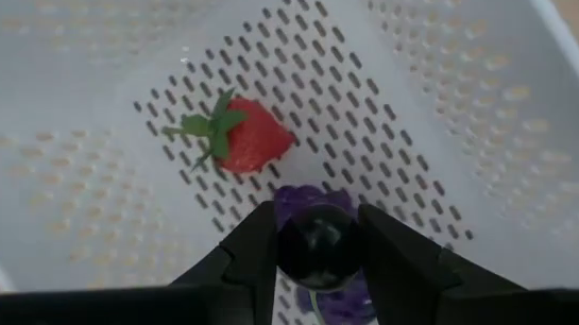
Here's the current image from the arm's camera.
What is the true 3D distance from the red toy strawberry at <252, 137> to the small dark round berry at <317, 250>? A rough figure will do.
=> about 64mm
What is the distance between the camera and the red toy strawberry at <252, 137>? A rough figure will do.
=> about 141mm
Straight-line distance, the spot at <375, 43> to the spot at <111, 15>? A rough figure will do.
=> about 109mm
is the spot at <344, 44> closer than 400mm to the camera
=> yes
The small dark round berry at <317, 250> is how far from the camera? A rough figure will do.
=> about 92mm
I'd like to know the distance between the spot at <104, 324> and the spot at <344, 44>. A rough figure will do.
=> about 149mm
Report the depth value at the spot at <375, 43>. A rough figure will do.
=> about 156mm
